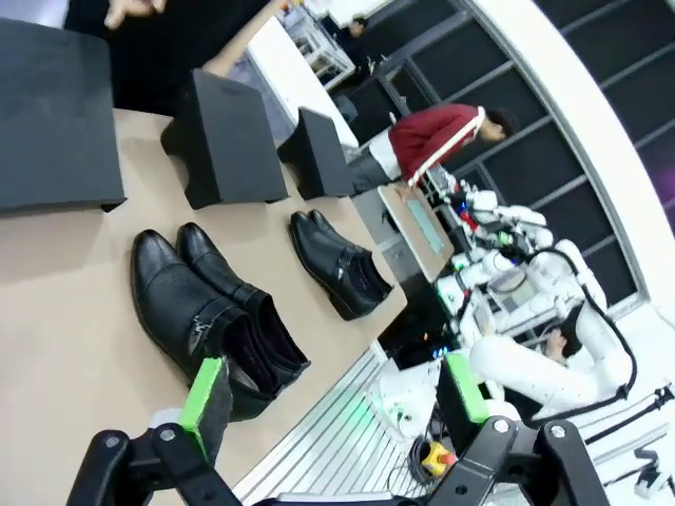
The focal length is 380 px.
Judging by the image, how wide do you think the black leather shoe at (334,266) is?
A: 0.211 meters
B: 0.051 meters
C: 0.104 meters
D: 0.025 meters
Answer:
C: 0.104 meters
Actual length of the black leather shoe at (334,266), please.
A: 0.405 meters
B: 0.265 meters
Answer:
B: 0.265 meters
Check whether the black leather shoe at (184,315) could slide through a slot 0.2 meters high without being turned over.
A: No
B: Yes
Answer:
B: Yes
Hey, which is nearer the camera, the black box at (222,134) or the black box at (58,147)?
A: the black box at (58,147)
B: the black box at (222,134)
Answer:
A: the black box at (58,147)
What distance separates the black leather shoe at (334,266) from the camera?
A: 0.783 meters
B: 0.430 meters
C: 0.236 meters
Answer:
A: 0.783 meters
